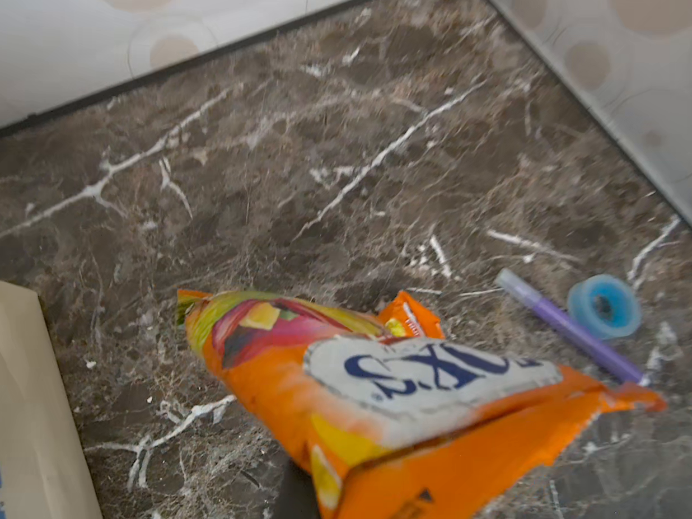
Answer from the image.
<question>What does the blue tape roll at (603,304) measure across?
A. 5.4 centimeters
B. 0.8 centimeters
C. 2.8 centimeters
D. 1.5 centimeters</question>
<answer>A</answer>
